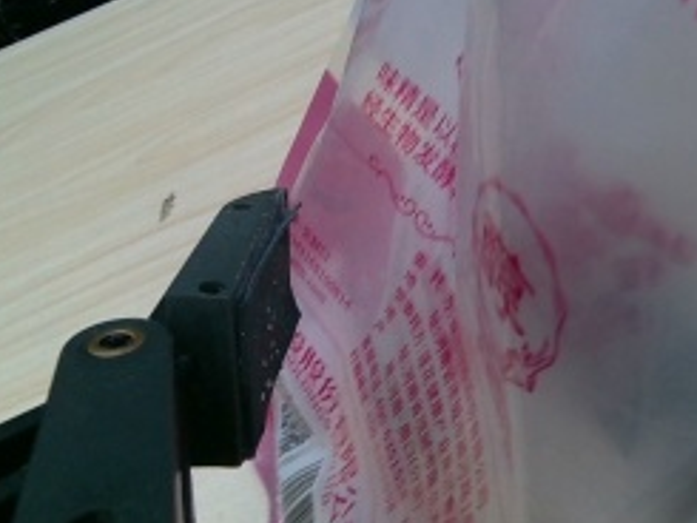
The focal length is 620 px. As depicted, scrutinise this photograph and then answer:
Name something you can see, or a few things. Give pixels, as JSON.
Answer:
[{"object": "bag", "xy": [635, 251]}]

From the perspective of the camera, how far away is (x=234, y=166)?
271 mm

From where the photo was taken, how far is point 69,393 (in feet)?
0.217

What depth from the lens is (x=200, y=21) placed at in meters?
0.359

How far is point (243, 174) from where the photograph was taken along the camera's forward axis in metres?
0.266

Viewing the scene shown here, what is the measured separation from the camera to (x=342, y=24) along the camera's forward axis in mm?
318

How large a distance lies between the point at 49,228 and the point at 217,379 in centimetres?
23.3

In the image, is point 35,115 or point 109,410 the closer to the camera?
point 109,410

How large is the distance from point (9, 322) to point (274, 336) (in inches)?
7.89

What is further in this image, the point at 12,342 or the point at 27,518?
the point at 12,342

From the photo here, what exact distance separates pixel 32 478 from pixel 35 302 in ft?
0.726

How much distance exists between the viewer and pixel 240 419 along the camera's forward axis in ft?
0.267

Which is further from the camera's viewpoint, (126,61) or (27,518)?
(126,61)

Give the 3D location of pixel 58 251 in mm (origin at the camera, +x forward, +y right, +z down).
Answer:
(269, -123, -5)

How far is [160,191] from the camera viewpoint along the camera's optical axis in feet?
0.901

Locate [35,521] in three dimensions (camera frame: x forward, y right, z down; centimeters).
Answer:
(5.1, -2.5, 2.1)

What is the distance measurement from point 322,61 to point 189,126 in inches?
2.85

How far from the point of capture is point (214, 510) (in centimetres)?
18.3
